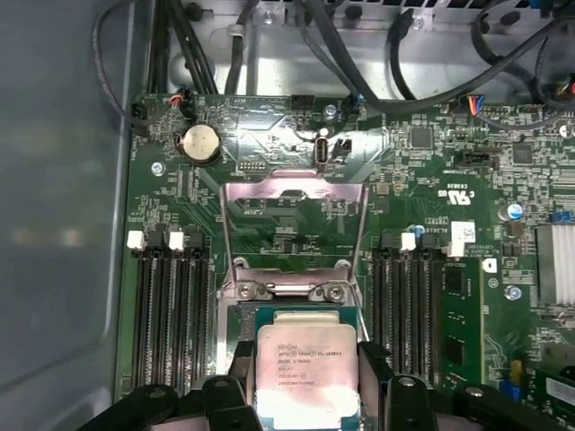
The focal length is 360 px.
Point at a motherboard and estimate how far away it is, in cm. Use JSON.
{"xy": [424, 222], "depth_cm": 19.5}
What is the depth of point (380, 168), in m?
0.198
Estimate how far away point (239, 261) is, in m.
0.191
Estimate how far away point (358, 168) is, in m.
0.198
